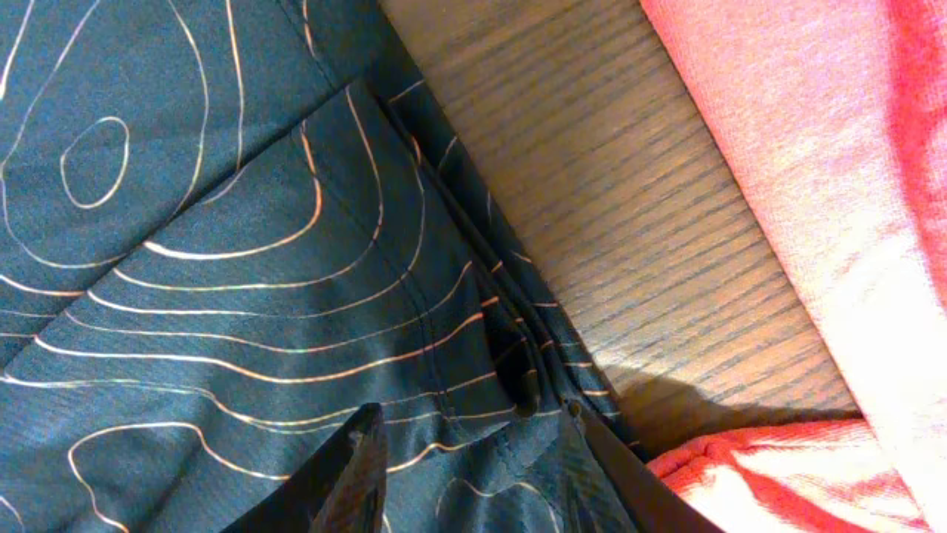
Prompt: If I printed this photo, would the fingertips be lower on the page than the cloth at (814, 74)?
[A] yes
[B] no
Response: A

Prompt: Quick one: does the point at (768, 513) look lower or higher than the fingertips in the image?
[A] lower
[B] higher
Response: A

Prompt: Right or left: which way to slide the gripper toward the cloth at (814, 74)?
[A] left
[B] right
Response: B

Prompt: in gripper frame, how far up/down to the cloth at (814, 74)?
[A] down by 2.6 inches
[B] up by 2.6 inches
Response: B

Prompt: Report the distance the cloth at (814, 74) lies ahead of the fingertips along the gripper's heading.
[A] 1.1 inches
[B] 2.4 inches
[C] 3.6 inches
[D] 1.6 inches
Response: D

